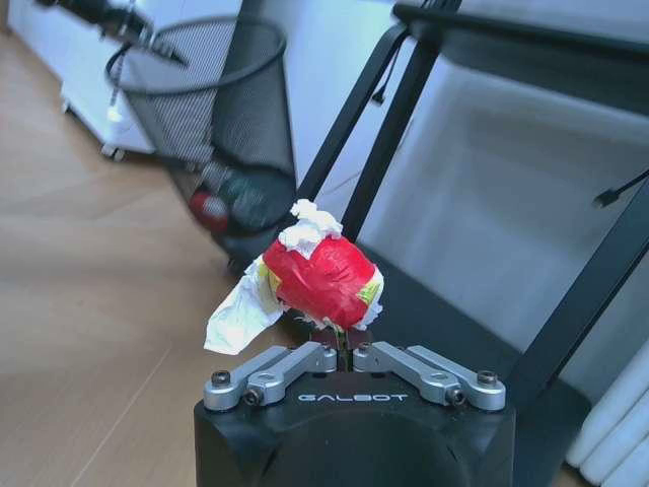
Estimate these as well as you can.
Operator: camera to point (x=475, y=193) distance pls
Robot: 88.2 centimeters.
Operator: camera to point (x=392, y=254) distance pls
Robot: 102.9 centimeters.
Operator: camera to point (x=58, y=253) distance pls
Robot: 69.0 centimeters.
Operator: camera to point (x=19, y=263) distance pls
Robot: 63.0 centimeters.
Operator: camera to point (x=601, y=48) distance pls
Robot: 48.1 centimeters.
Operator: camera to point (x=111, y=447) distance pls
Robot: 41.7 centimeters.
